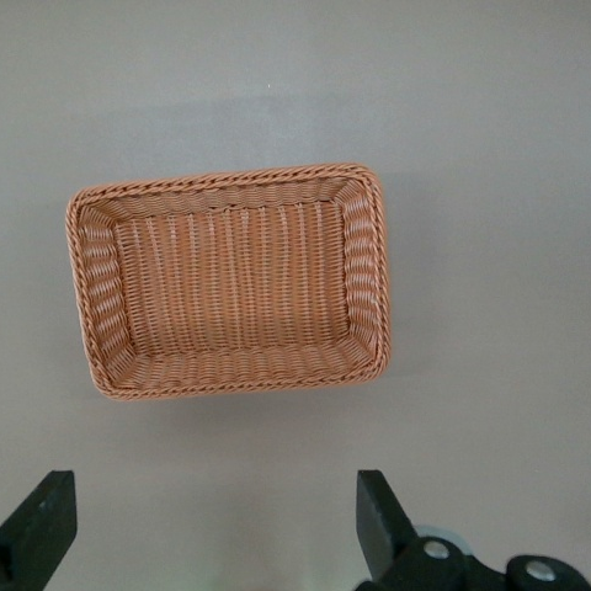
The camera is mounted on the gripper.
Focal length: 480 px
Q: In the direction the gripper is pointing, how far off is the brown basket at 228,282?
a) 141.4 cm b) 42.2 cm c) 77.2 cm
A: b
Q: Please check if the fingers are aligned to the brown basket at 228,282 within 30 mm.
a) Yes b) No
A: b
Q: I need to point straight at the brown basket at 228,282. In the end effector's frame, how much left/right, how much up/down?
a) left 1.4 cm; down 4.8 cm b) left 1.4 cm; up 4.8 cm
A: b
